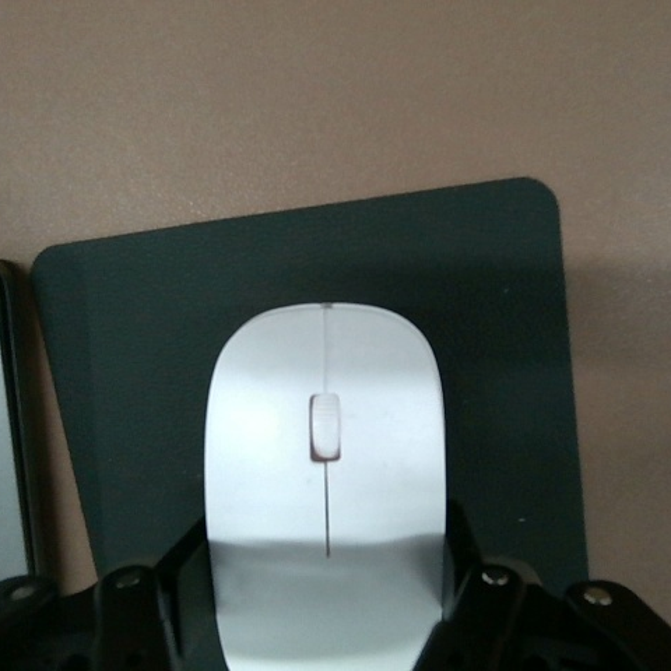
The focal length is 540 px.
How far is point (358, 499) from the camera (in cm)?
12.3
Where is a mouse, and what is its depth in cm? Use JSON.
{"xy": [326, 446], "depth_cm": 12.2}
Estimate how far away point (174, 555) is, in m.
0.125
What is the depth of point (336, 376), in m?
0.123
